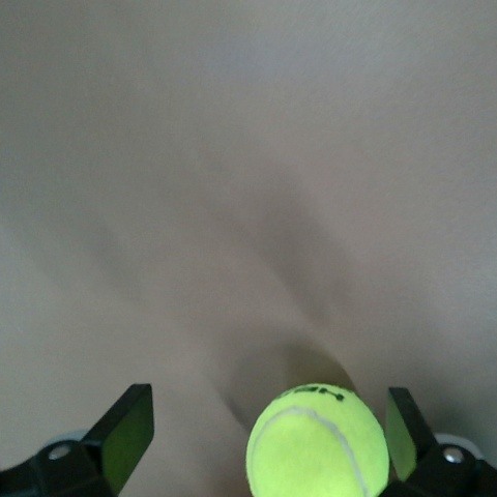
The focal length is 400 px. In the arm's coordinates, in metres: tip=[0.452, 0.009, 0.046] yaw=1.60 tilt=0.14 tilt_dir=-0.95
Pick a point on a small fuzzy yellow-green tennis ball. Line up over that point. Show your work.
Small fuzzy yellow-green tennis ball: pixel (316, 440)
Where the gripper would land: (289, 345)
Error right in the image ≈ 0.017 m
Error up in the image ≈ -0.022 m
Image right, in the arm's axes = (cos(yaw), sin(yaw)) = (cos(1.60), sin(1.60)) = (-0.029, 1.000)
Image up, in the arm's axes = (-sin(yaw), cos(yaw)) = (-1.000, -0.029)
Move = error right × image right + error up × image up = 0.017 × (-0.029, 1.000) + (-0.022) × (-1.000, -0.029) = (0.022, 0.018) m
New position = tip + move = (0.452, 0.009) + (0.022, 0.018) = (0.474, 0.027) m
Length of the move = √(0.022² + 0.018²) = 0.028 m
Lined up already (within 0.02 m)? 0.028 ≥ 0.02, so no
